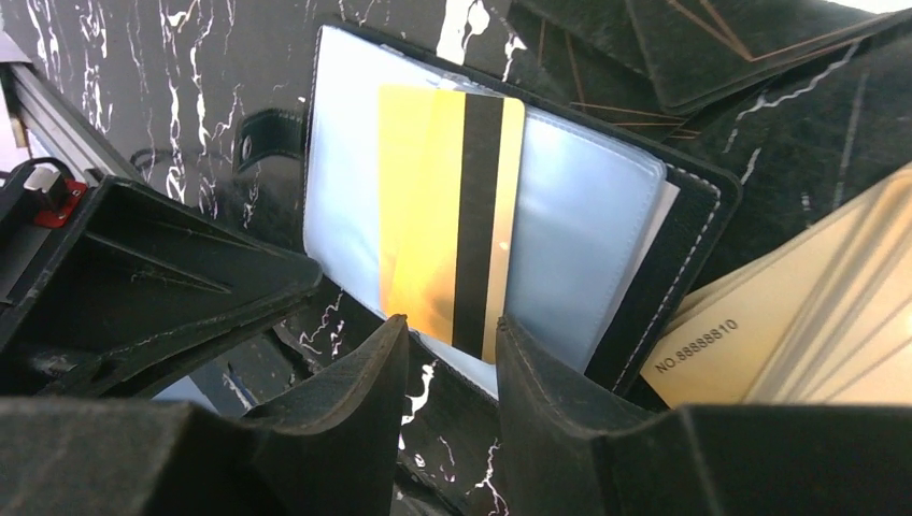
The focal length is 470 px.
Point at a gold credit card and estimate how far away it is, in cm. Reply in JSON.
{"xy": [451, 131], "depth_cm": 13.9}
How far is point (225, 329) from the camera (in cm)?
16.7
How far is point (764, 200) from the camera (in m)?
0.10
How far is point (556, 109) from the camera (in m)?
0.12
